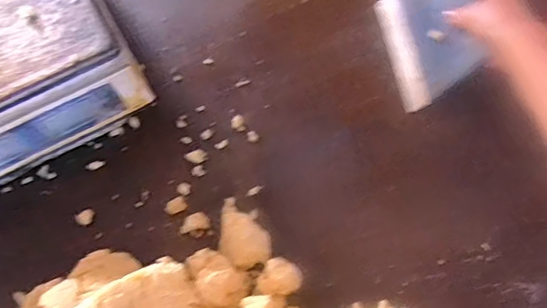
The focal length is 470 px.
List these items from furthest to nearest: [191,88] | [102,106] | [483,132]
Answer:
[191,88] > [102,106] > [483,132]

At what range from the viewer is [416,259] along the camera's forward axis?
1.517 feet

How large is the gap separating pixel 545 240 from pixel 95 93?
49.6 cm

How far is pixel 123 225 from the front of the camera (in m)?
0.545

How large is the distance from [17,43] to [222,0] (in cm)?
25.4

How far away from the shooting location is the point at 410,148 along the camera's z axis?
1.781ft

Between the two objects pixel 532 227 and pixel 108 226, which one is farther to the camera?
pixel 108 226

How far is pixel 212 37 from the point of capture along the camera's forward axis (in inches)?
25.75

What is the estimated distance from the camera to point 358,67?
1.934 ft

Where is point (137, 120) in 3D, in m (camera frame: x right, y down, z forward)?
(-0.159, -0.039, 0.610)

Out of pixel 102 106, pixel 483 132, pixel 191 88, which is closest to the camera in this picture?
pixel 483 132

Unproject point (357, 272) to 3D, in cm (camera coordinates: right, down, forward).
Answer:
(8.8, 12.3, 48.1)

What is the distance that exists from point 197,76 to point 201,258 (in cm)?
24.9

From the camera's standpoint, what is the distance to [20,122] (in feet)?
1.792

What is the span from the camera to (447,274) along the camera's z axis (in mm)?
448

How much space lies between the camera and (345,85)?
0.586 metres

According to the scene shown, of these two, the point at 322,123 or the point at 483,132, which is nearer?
the point at 483,132

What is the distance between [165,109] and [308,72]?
180mm

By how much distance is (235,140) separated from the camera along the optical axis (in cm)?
57.4

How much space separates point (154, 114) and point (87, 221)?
0.146m

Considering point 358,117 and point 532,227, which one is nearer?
point 532,227

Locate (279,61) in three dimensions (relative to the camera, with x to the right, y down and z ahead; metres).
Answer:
(0.010, -0.118, 0.623)

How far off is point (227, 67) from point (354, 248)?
0.937ft
